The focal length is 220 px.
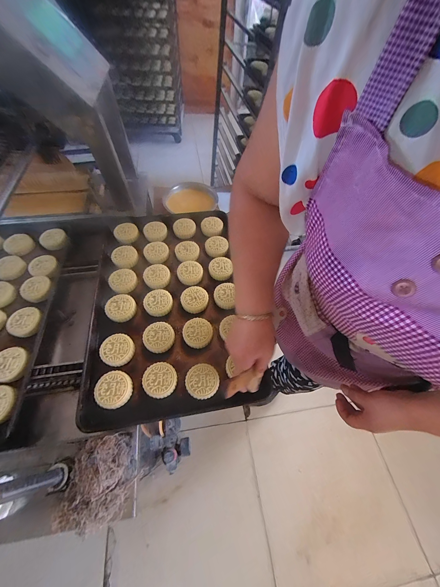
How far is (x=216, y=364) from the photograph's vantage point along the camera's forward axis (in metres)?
0.510

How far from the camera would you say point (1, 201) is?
1.364 feet

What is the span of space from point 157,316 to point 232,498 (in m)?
0.893

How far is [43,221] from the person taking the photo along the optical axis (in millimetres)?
680

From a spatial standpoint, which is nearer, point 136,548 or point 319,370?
point 319,370

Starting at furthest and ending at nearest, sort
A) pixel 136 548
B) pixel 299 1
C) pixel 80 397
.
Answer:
pixel 136 548 > pixel 80 397 > pixel 299 1

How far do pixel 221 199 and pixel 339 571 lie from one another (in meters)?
1.589

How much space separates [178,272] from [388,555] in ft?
4.411

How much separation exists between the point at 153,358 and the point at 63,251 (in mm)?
471

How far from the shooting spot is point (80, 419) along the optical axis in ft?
1.398

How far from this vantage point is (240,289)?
0.387 m

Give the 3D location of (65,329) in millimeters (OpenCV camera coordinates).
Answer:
(-399, 93, 568)

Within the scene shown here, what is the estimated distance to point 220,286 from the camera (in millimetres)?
597

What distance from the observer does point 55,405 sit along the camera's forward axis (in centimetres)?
49.1

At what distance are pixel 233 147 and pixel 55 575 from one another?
242.0 cm

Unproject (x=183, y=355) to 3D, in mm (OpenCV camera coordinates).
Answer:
(-88, 147, 523)

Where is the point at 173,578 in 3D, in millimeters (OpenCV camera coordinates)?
(-167, 1020, 787)

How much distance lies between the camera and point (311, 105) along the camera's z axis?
0.609ft

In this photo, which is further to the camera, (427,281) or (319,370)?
(319,370)

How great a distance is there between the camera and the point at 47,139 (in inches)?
24.65

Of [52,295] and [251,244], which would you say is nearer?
[251,244]

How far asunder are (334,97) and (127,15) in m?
2.643

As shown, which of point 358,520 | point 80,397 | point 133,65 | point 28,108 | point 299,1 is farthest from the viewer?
point 133,65
